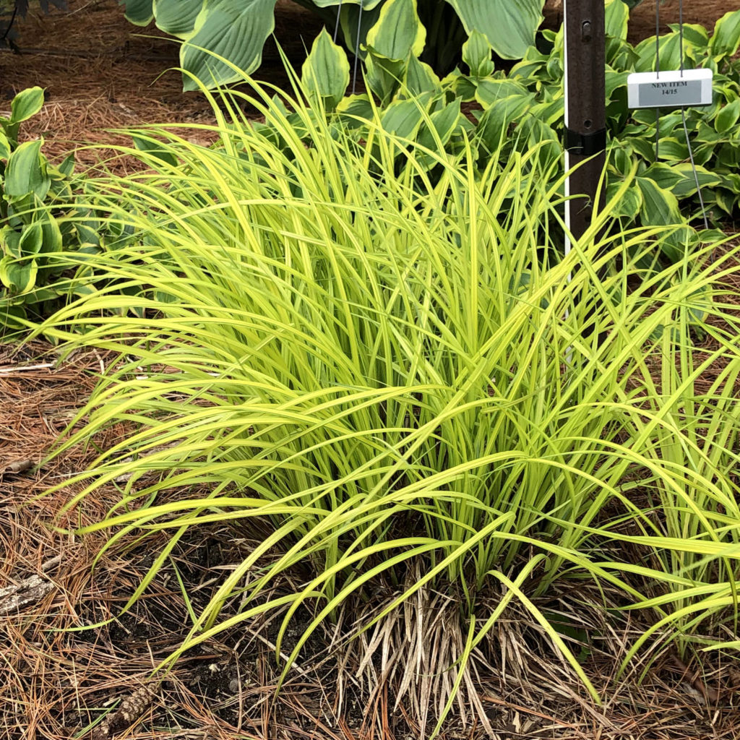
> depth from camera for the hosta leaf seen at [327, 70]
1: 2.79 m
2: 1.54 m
2
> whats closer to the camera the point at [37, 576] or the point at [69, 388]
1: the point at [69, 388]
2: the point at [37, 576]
2
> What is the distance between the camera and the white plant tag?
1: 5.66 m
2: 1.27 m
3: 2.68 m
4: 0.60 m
2
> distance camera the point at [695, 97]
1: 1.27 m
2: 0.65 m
1
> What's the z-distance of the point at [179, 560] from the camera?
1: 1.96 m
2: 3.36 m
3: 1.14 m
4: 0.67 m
3
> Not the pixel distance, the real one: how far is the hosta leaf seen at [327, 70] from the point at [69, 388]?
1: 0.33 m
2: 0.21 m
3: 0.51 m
3
